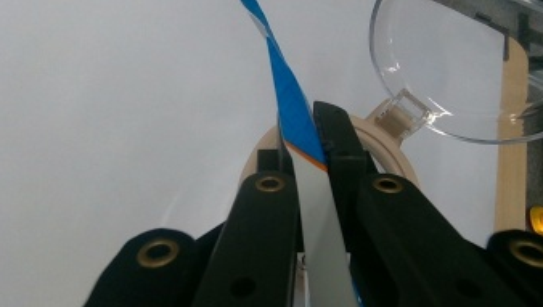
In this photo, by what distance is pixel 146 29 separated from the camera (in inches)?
10.22

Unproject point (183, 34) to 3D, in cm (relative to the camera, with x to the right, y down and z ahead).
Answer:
(-6.6, -9.1, 26.5)

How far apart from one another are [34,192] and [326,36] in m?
0.237

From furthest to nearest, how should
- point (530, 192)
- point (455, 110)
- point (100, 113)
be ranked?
1. point (530, 192)
2. point (100, 113)
3. point (455, 110)

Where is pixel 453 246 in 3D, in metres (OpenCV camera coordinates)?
(0.032, 0.016, 0.060)

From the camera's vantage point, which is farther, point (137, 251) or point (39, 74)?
point (39, 74)

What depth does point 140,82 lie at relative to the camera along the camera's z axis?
0.245 meters

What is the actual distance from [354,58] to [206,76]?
12.4 cm

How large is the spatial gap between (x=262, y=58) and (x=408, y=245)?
231 mm

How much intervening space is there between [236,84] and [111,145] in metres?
0.095

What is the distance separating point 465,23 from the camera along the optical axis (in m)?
0.327

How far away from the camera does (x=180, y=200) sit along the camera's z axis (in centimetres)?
22.4

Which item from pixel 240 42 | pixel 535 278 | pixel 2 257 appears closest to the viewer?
pixel 535 278

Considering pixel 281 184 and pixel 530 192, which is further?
pixel 530 192

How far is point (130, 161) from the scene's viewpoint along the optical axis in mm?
226

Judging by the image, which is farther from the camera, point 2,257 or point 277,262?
point 2,257

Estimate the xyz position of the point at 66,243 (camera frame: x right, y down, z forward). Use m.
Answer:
(-0.116, 0.051, 0.204)

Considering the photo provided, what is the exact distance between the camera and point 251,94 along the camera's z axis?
0.259 m

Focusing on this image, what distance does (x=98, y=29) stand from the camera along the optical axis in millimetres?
252

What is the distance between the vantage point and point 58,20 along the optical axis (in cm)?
24.9

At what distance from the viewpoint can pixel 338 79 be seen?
279 mm

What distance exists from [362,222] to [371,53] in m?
0.088

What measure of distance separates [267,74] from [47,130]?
0.497 ft
